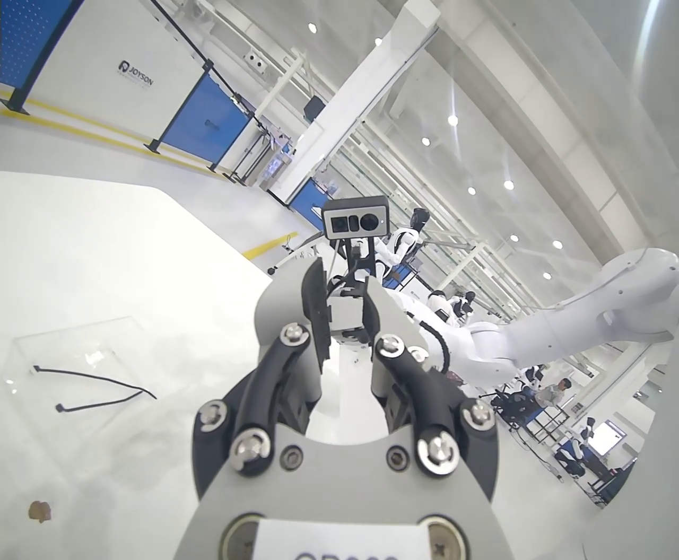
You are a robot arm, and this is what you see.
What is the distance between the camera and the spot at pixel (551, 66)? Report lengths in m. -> 2.782
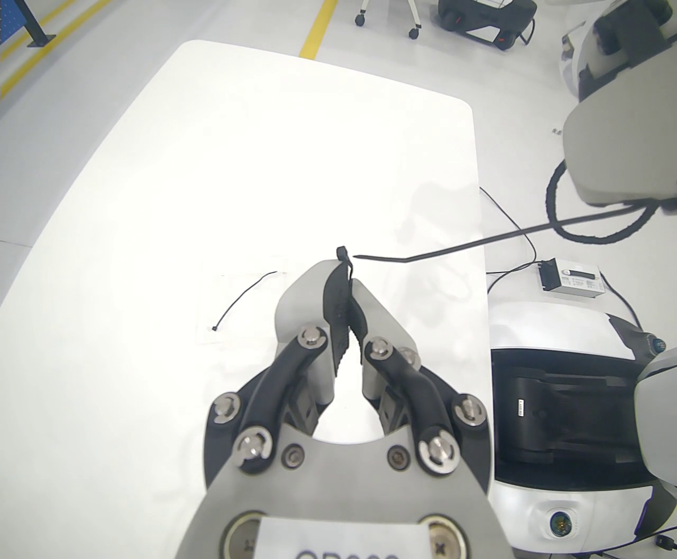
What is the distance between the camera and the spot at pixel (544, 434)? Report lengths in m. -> 0.605
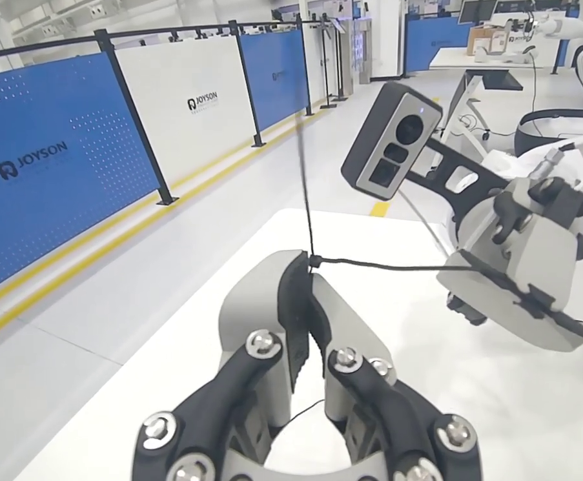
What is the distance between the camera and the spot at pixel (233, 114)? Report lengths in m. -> 3.056
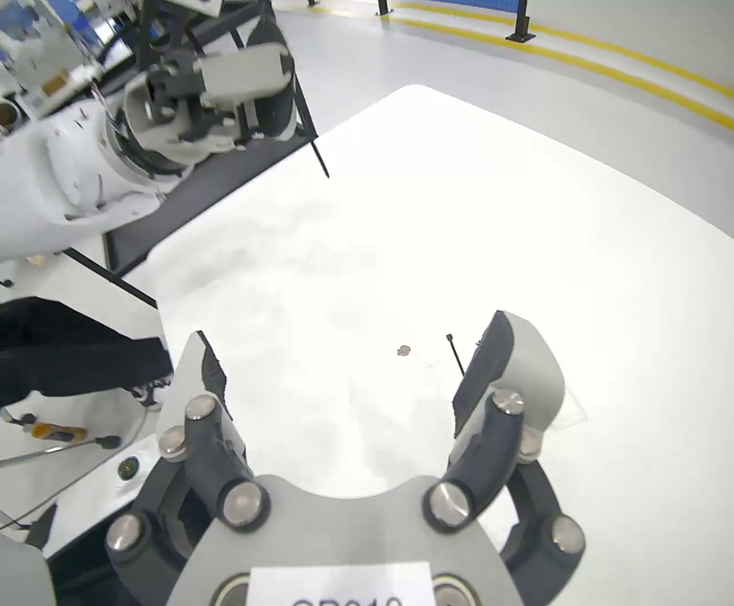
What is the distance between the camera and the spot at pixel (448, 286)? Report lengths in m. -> 0.307
